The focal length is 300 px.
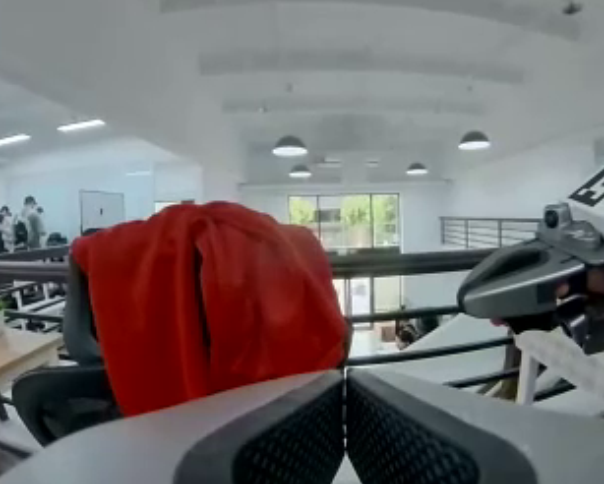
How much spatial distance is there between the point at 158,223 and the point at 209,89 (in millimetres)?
5512

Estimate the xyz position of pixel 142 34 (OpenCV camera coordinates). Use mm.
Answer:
(-2047, -2485, 3025)

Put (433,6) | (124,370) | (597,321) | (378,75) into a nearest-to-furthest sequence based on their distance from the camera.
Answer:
1. (597,321)
2. (124,370)
3. (433,6)
4. (378,75)

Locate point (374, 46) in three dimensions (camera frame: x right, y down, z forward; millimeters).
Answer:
(1018, -2932, 3803)

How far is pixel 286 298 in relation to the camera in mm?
304

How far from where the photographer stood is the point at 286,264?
1.010ft

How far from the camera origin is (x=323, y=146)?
6.747 meters

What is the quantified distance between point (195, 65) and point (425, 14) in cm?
358.6

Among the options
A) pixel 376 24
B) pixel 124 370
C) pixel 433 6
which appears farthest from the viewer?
pixel 376 24

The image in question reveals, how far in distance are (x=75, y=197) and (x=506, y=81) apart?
306.40 inches

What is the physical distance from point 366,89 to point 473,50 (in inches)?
77.19

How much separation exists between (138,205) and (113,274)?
663.1 centimetres

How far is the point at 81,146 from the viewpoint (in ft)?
16.673

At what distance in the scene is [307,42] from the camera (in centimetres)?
382.9

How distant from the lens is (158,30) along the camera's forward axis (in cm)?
329.9

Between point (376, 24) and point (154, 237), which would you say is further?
point (376, 24)

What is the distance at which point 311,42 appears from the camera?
3823mm

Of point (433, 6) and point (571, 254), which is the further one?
point (433, 6)

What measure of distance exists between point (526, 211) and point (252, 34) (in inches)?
220.53

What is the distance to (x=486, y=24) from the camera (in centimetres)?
293.0

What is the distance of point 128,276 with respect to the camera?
280mm

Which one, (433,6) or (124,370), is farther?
(433,6)

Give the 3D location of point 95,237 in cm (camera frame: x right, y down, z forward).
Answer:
(-22.2, -0.2, 29.5)
